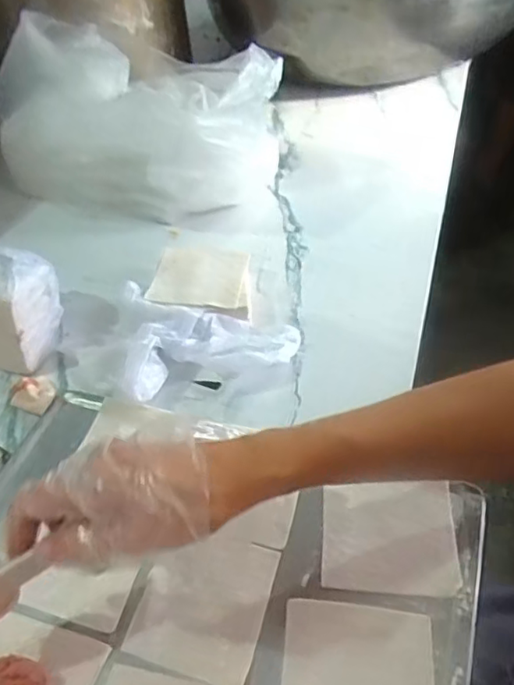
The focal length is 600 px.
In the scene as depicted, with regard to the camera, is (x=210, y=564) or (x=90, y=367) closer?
(x=210, y=564)

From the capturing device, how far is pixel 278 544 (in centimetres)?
38.9

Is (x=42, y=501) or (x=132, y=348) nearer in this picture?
(x=42, y=501)

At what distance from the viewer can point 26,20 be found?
580 mm

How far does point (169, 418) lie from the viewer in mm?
462

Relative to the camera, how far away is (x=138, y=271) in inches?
22.94

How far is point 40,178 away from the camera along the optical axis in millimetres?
656

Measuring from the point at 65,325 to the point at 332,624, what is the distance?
345 millimetres

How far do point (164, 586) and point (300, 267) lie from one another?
0.317 metres

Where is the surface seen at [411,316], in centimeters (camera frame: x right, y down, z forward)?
(13.5, -2.3, 51.9)

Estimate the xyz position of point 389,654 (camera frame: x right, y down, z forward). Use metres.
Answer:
(0.075, 0.176, 0.339)

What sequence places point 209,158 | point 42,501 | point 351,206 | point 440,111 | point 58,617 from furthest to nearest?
point 440,111
point 351,206
point 209,158
point 58,617
point 42,501

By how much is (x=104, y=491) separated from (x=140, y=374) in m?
0.184

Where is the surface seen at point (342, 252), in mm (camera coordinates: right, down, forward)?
(85, -90, 589)

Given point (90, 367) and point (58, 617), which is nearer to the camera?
point (58, 617)

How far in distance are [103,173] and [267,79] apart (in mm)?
186

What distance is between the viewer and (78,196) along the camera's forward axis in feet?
2.128

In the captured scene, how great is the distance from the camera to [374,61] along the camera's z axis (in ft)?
2.528

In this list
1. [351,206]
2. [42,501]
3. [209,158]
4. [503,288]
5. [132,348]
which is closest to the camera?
[42,501]

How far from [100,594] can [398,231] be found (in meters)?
0.436

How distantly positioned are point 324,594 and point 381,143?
0.535 metres

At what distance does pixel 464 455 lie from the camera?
0.328 m

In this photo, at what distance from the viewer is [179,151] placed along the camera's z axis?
1.737 ft
